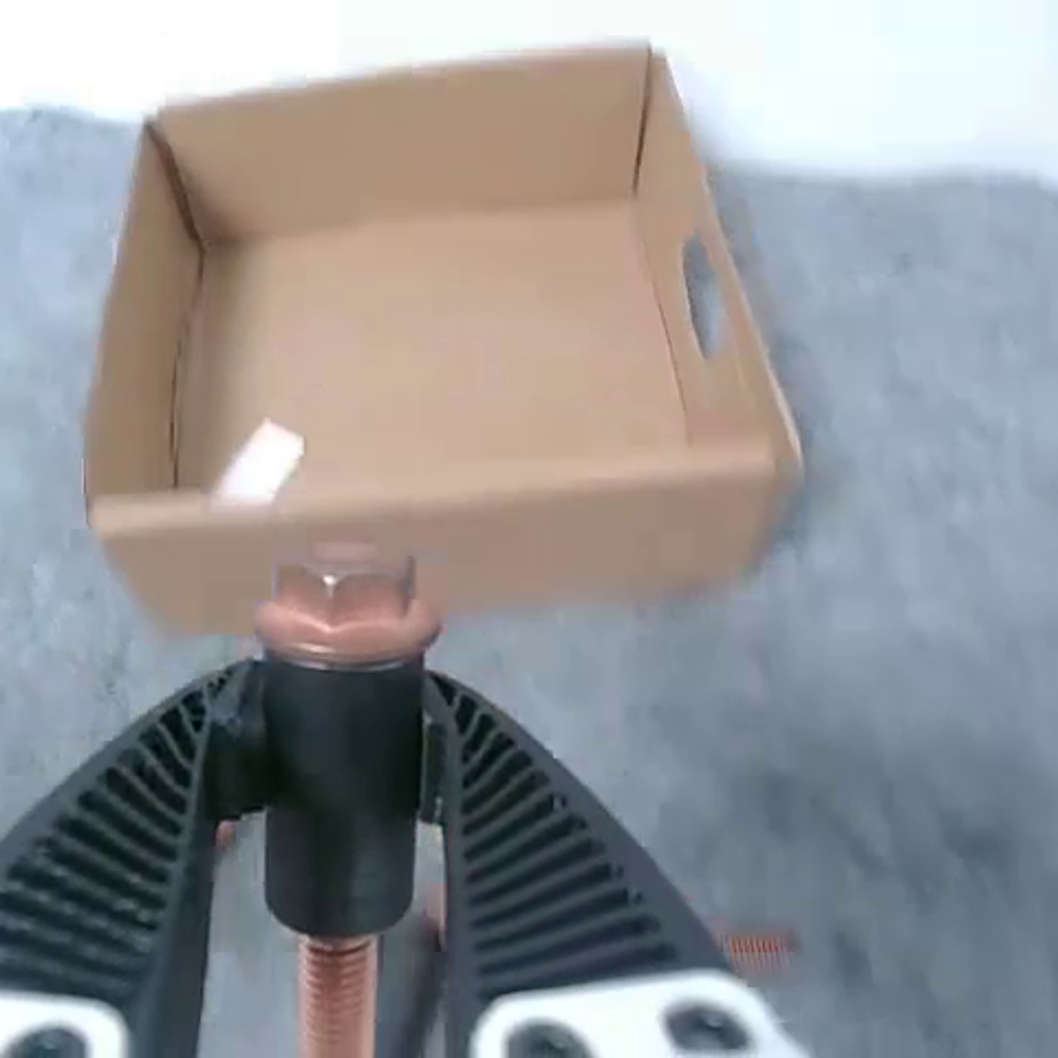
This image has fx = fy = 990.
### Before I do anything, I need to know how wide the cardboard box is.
0.199 metres.

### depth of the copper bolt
0.115 metres.

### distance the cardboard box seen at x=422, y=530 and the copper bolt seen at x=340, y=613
0.151 metres.

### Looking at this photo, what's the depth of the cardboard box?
0.265 metres.

